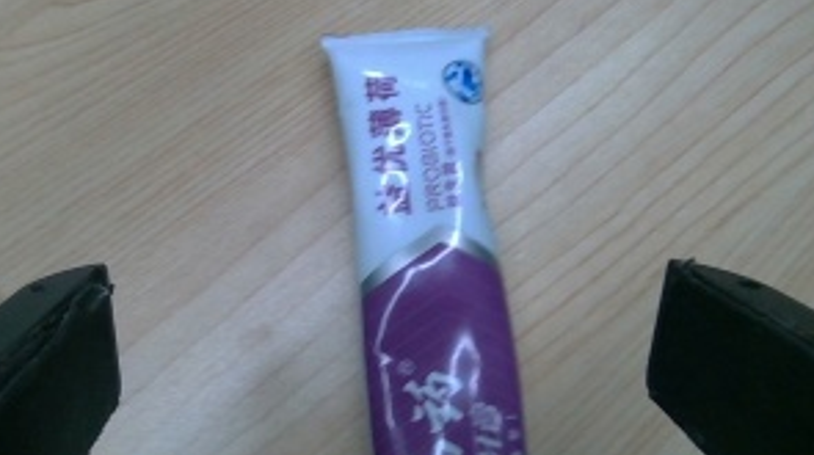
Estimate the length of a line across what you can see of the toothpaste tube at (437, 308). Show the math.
Real size ≈ 3.2 cm
Edge pixels: (365, 316), (502, 302)
Size in the image = √((502 − 365)² + (316 − 302)²) = 138 px
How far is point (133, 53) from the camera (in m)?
0.183
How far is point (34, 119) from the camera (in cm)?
18.1
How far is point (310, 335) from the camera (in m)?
0.159
